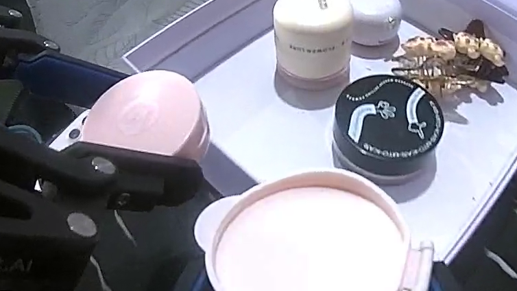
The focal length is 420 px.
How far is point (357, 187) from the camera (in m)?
0.131
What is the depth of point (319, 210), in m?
0.129
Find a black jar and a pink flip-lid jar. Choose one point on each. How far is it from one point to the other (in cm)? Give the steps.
Black jar: pixel (388, 123), depth: about 24.6 cm
Pink flip-lid jar: pixel (309, 274), depth: about 11.3 cm
Gap across the image: about 6.9 cm
Depth gap = 24.6 - 11.3 = 13.3 cm
Distance = sqrt(gap across the image^2 + depth gap^2) = sqrt(6.9^2 + 13.3^2) = 15.0 cm
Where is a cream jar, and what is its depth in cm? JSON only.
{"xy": [313, 37], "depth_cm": 25.6}
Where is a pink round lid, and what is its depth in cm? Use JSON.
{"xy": [155, 116], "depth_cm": 14.8}
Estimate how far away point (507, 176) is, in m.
0.203
